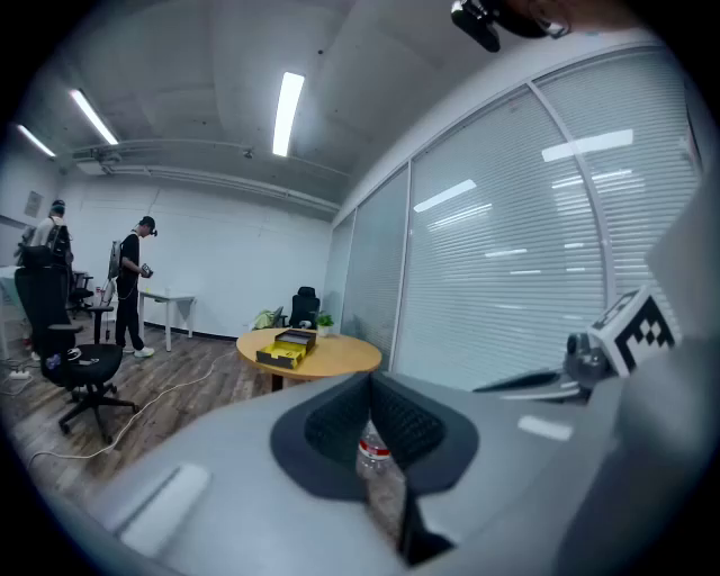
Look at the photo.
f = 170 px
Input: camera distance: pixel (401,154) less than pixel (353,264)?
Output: Yes.
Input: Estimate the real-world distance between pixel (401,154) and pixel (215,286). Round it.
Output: Approximately 343 centimeters.
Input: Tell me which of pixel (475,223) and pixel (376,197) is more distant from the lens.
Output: Pixel (376,197).
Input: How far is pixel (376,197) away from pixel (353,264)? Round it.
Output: Approximately 83 centimeters.
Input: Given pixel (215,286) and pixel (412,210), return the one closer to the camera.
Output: Pixel (412,210).
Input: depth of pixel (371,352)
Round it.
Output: Approximately 117 centimeters.
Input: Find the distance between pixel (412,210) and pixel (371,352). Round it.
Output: Approximately 110 centimeters.
